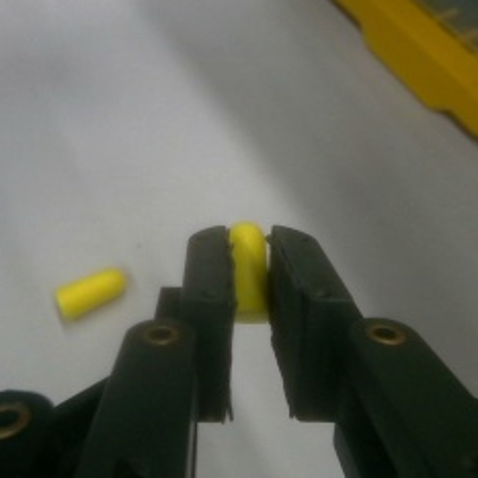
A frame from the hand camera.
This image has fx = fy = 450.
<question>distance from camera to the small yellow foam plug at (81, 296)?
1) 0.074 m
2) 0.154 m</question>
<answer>2</answer>
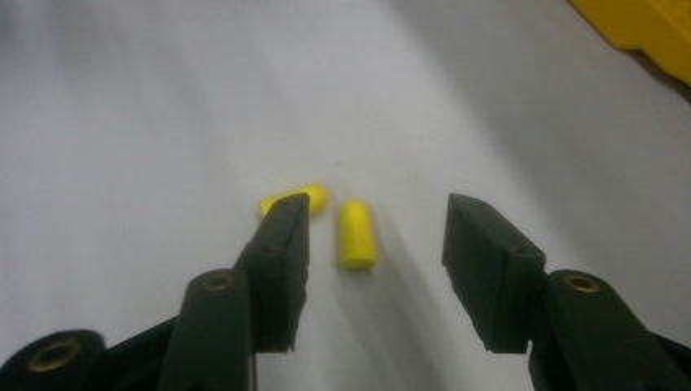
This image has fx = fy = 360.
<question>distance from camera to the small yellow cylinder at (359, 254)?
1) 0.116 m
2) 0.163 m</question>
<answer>1</answer>
